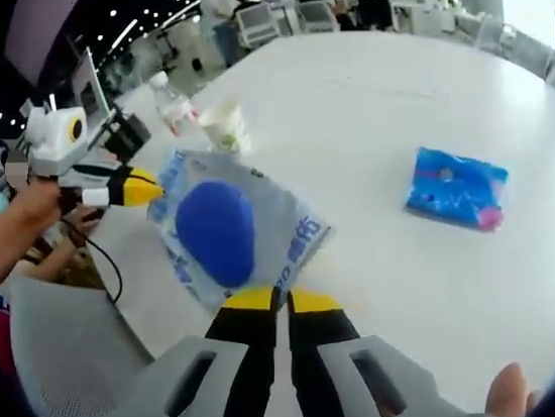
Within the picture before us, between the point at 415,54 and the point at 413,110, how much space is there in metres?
0.373

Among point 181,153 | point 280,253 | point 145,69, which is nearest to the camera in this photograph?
point 280,253

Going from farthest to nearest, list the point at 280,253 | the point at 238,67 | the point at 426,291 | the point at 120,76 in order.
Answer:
the point at 120,76 → the point at 238,67 → the point at 426,291 → the point at 280,253

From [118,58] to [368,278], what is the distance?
18.204ft

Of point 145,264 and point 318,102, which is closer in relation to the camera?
point 145,264

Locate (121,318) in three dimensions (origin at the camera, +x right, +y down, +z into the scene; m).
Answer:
(-0.241, 0.177, 0.234)

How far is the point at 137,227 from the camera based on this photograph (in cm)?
32.9

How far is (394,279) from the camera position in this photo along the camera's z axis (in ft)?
0.575

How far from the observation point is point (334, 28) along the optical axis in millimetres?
1658

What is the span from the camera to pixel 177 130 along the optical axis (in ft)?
1.036

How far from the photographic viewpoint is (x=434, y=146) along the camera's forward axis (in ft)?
0.779

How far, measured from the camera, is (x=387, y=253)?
0.190m

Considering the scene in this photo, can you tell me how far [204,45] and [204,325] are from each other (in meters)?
4.641

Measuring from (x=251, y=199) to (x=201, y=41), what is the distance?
462.7 cm

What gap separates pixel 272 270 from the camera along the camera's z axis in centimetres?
13.4

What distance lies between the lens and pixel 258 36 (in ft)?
6.968

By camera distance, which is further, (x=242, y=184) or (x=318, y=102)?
(x=318, y=102)

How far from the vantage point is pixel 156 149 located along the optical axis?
47.9cm

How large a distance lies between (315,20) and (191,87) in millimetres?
2428

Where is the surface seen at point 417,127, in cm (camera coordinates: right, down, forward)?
(21.9, -12.2, 26.5)

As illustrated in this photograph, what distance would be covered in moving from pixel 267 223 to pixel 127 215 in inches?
14.47

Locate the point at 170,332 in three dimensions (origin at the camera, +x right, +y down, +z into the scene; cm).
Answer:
(-13.0, 15.4, 20.5)

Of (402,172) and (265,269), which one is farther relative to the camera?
(402,172)
